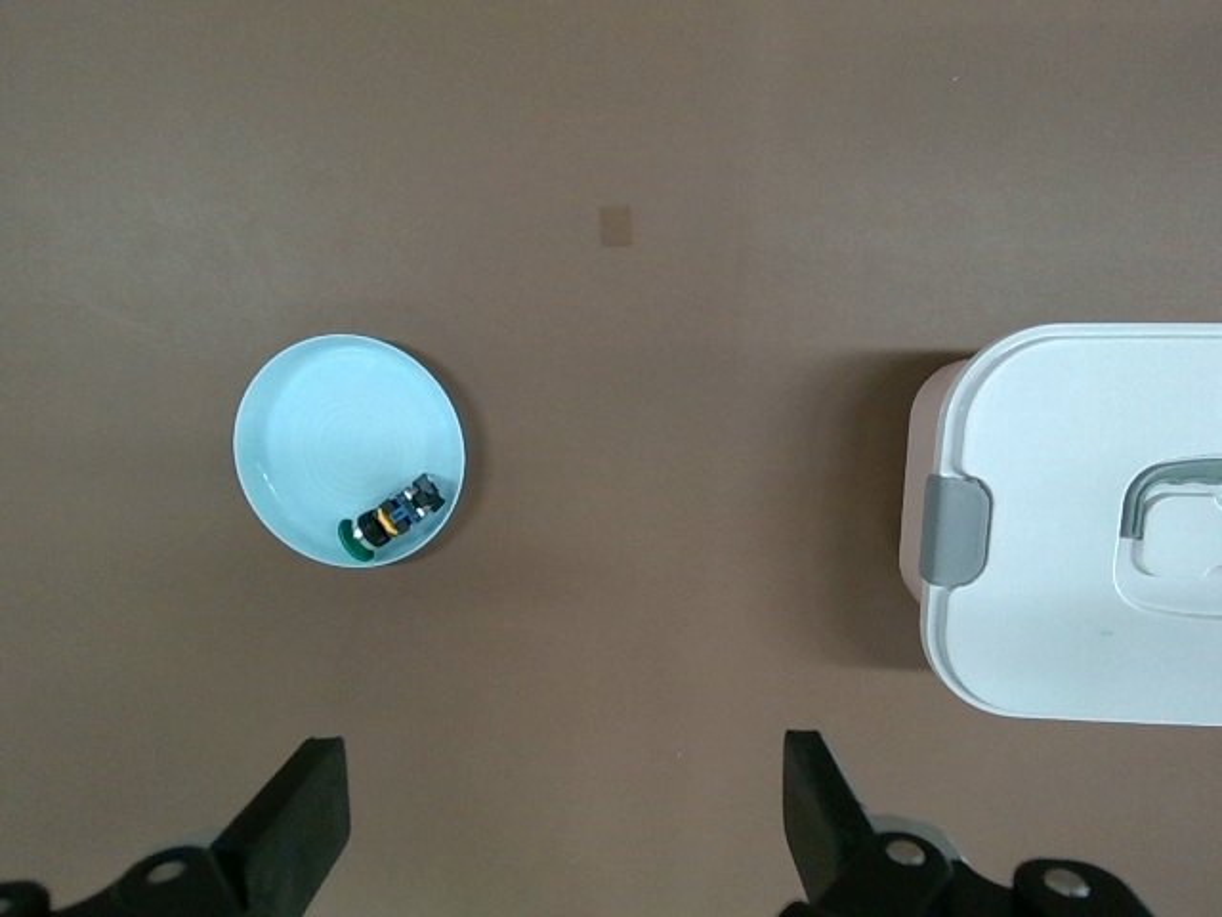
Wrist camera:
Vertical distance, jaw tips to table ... 43 cm
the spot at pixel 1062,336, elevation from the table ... 15 cm
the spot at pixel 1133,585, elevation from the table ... 15 cm
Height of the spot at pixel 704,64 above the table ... 0 cm
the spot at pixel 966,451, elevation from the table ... 15 cm
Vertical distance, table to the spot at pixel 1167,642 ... 15 cm
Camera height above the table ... 58 cm
